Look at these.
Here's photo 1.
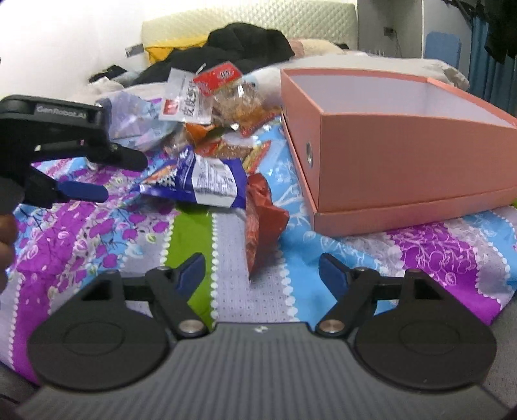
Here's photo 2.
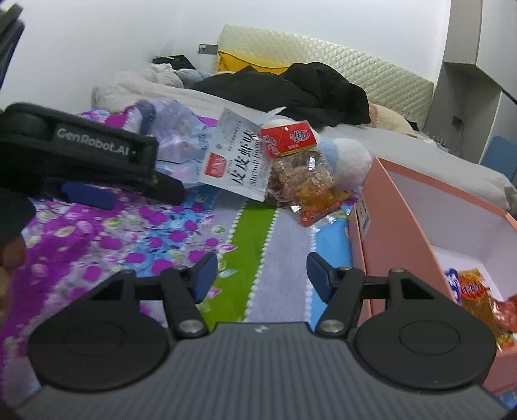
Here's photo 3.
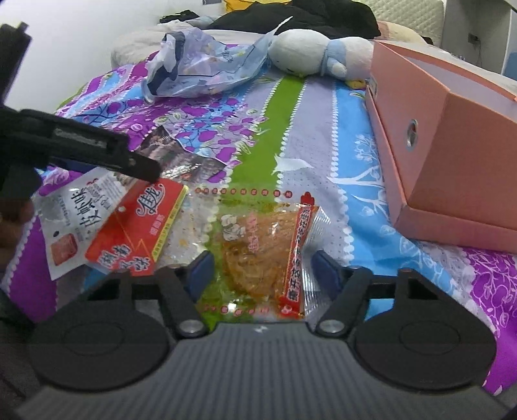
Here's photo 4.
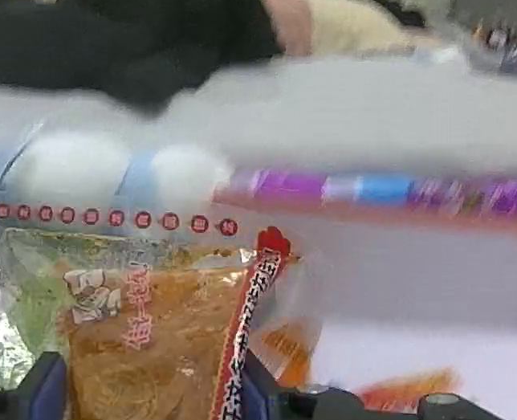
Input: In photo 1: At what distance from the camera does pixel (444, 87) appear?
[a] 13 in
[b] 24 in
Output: [a]
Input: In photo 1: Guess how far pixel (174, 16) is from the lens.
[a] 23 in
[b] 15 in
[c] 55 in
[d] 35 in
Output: [c]
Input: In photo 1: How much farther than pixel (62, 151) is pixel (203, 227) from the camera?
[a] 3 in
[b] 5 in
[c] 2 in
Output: [b]
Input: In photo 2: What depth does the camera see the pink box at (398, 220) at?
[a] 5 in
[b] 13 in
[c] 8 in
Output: [c]
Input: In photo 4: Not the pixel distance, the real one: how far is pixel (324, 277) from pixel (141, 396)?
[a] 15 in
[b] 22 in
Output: [a]
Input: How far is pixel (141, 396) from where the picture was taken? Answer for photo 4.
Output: 5 in
